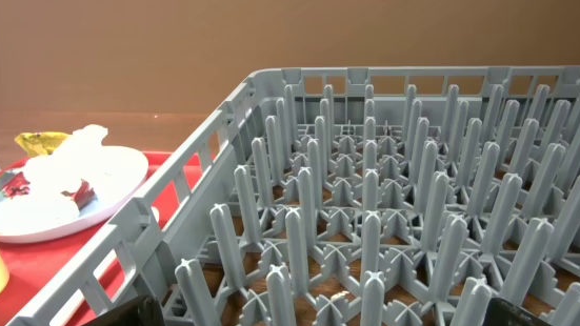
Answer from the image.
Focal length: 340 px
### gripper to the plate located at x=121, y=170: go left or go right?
left

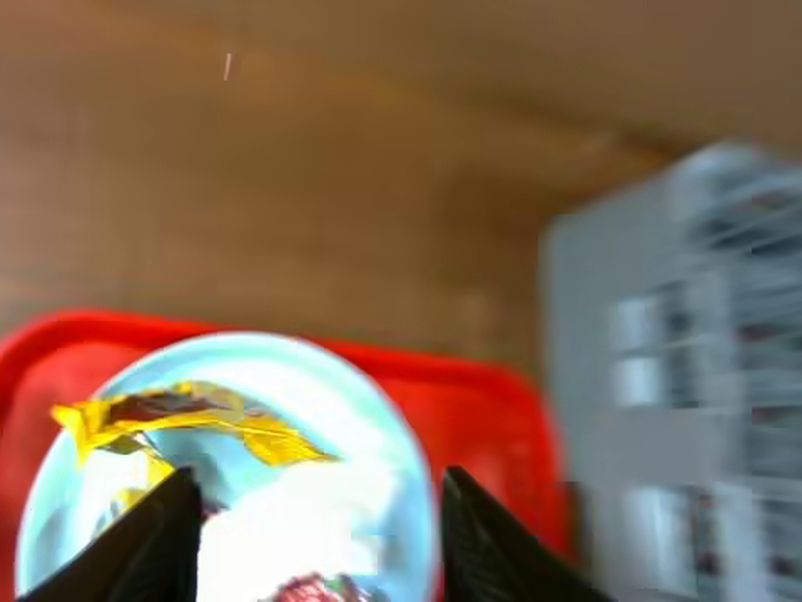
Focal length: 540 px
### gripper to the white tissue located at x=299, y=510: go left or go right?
left

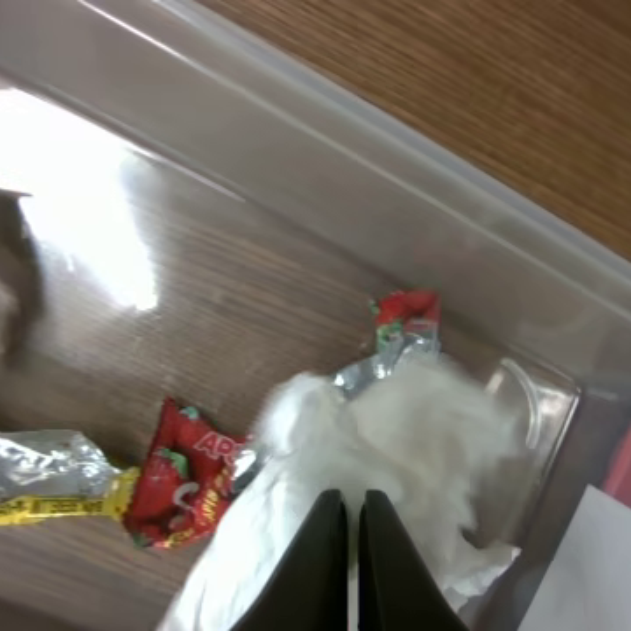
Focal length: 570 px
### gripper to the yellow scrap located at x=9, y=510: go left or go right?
left

